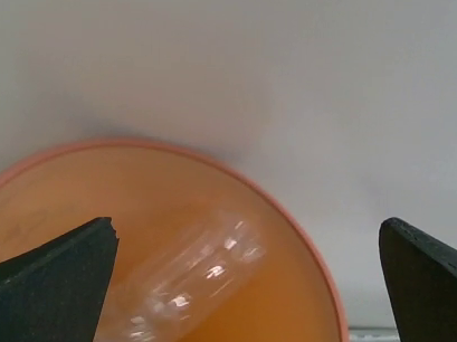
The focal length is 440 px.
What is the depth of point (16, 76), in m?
0.251
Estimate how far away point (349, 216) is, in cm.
43.0
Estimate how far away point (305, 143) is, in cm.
34.3
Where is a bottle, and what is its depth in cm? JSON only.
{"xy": [179, 286], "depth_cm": 35.5}
